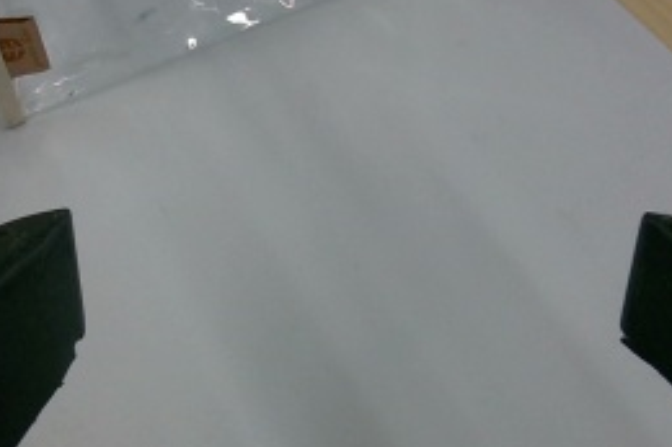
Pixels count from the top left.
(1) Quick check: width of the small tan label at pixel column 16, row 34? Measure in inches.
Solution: The small tan label at pixel column 16, row 34: about 0.7 inches.
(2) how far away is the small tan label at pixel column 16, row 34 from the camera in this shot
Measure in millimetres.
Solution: The camera is 236 millimetres from the small tan label at pixel column 16, row 34.
